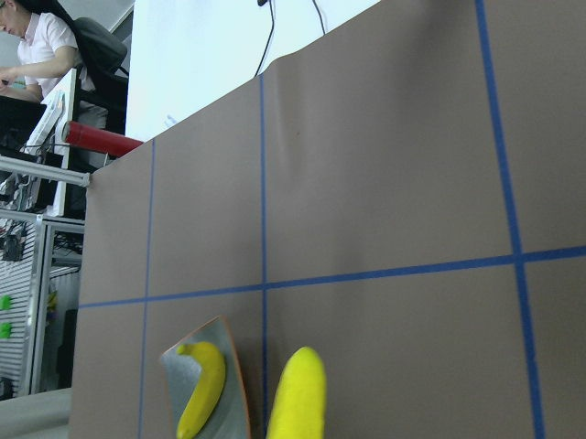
> please estimate depth for pixel x=122, y=219
[cm] Answer in JSON.
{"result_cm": 113.1}
> Estimate depth: pixel x=275, y=101. [cm] Answer in JSON.
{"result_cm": 77.0}
> Can you tell how far pixel x=76, y=101 is from the camera (cm)? Answer in JSON.
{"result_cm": 202.6}
> Compute the norm of the vector from pixel x=320, y=234 to pixel x=122, y=219. [cm] Answer in JSON.
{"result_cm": 69.1}
> What's the camera's distance to pixel x=259, y=27 (cm)? Answer in JSON.
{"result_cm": 101.1}
> Is it pixel x=320, y=234 or pixel x=126, y=337 that's closer to the camera? Answer in JSON.
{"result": "pixel x=320, y=234"}
> Estimate depth: pixel x=280, y=264. [cm] Answer in JSON.
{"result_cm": 70.4}
> Compute the norm of the vector from pixel x=259, y=27 to pixel x=280, y=264. [cm] Answer in JSON.
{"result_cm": 61.9}
